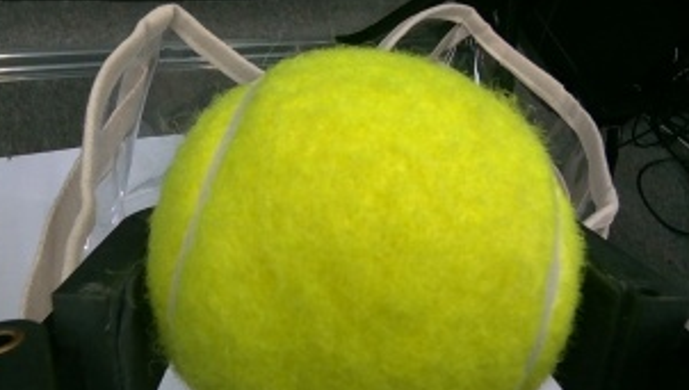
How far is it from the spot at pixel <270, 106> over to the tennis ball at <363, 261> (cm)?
2.4 cm

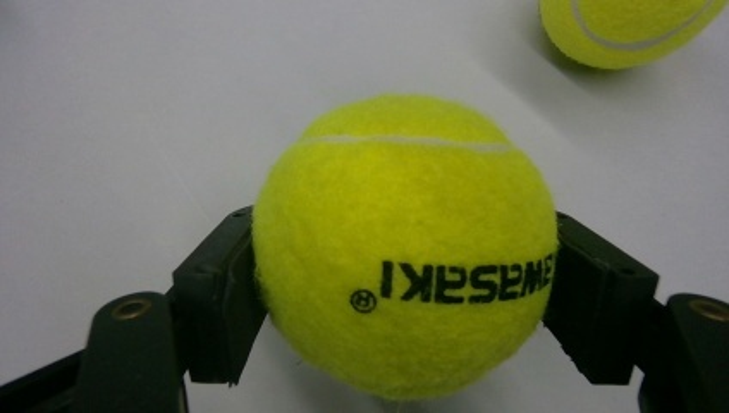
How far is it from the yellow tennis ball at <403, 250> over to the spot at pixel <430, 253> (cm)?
0.4 cm

